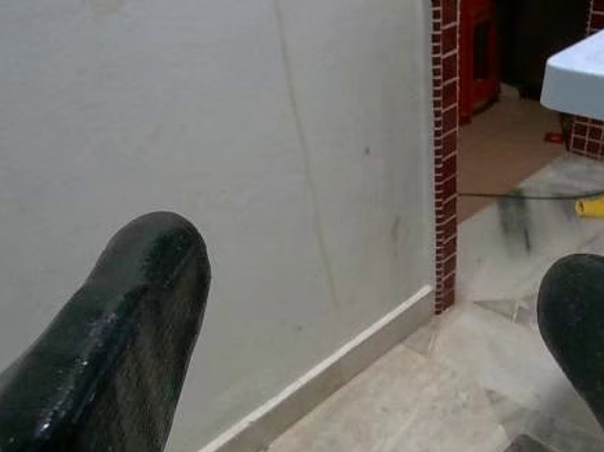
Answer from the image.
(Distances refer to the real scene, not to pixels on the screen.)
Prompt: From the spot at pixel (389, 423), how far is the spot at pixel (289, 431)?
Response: approx. 7.4 inches

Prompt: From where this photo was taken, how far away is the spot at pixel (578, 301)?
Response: approx. 3.6 inches

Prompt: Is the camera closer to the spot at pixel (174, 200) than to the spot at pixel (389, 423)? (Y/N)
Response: Y

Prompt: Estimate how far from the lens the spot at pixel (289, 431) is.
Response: approx. 41.9 inches

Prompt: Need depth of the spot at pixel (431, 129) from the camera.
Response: approx. 41.0 inches

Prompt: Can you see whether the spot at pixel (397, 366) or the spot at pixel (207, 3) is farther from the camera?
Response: the spot at pixel (397, 366)

